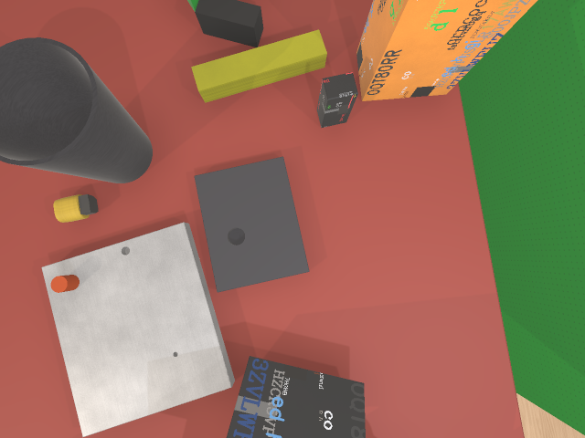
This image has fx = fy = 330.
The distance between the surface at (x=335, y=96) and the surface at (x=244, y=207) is 123 mm.
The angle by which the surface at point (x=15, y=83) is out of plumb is 6°.
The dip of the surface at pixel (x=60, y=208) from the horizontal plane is 2°.
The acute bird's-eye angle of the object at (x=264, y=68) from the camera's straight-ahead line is 72°.
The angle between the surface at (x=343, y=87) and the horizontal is 0°.
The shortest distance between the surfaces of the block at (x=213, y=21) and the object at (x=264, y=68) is 15 mm.
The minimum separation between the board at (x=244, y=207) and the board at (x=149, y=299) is 10 mm.
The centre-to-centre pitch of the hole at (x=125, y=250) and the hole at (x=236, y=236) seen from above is 98 mm.
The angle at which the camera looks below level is 84°.
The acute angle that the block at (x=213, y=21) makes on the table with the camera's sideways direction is 16°.
